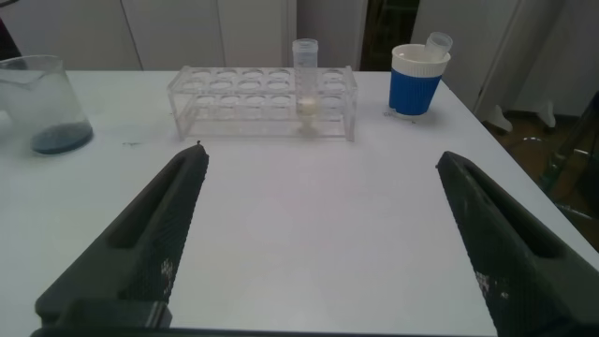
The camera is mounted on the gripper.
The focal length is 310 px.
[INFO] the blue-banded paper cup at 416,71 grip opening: 6.3 cm
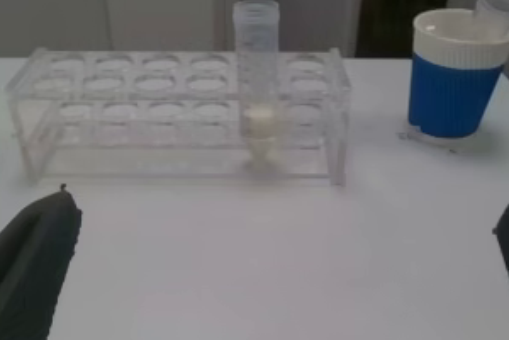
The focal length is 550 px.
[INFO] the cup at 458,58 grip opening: 6.3 cm
